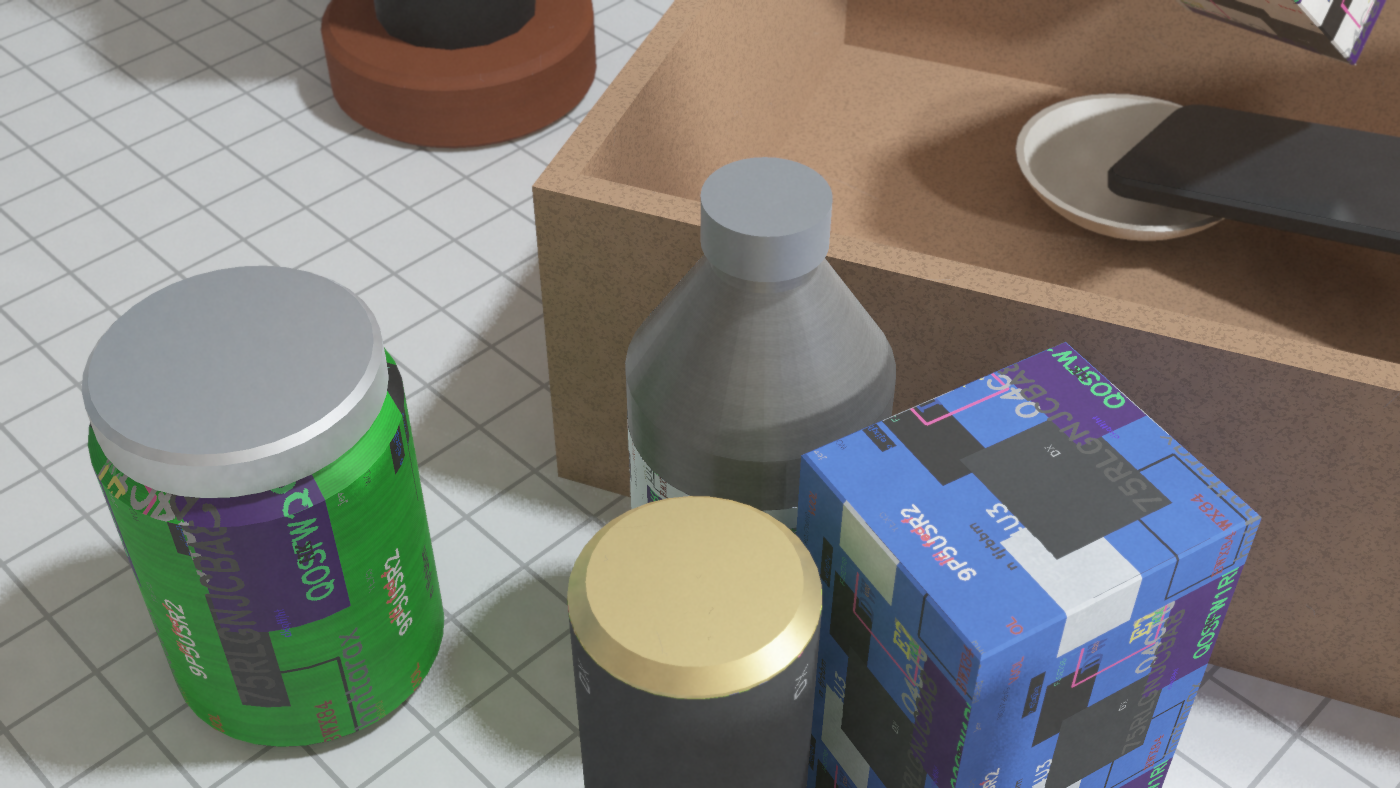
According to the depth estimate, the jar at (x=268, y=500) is 384 mm from the camera.
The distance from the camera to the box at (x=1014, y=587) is 327 mm.
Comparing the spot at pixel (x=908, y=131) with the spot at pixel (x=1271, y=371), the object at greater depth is the spot at pixel (x=908, y=131).
